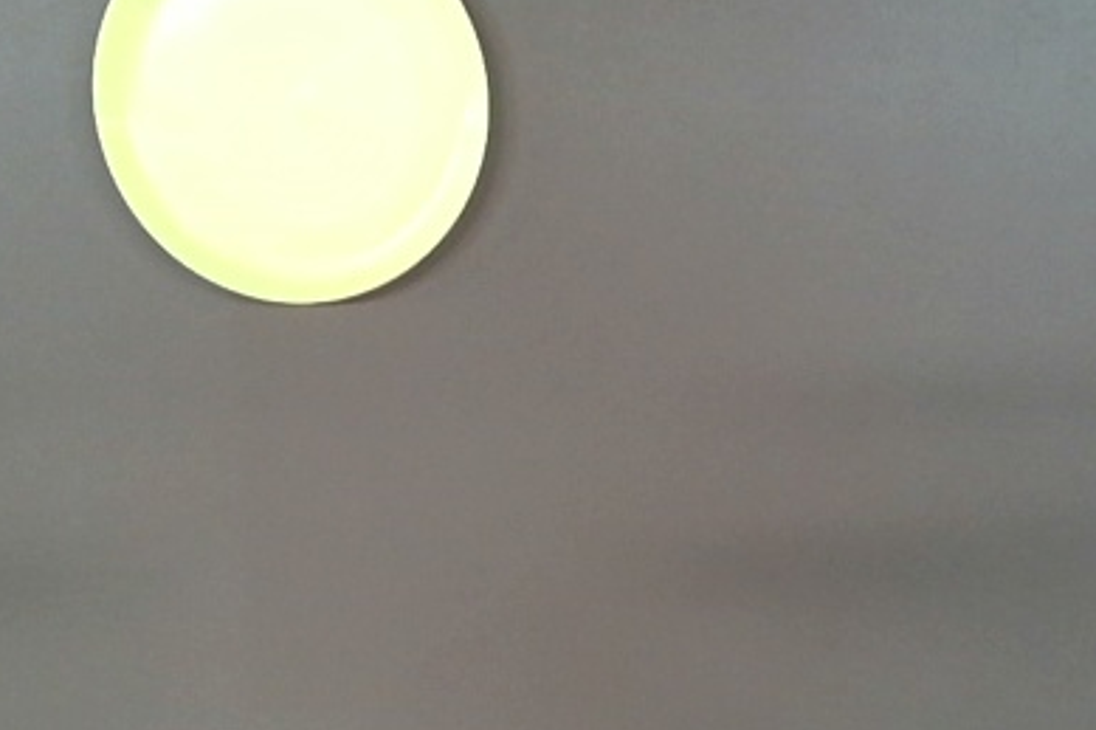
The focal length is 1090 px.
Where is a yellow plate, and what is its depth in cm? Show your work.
Position in the image: (288, 83)
Endpoints: (94, 97), (486, 97)
Apparent size = 486 - 94 = 392 px
Physical size ~ 18.3 cm
Distance = focal length * physical size / apparent size = 1090 * 18.3 / 392 = 50.9 cm
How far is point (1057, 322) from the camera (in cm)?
56.9
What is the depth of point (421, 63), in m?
0.518
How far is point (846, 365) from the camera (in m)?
0.572
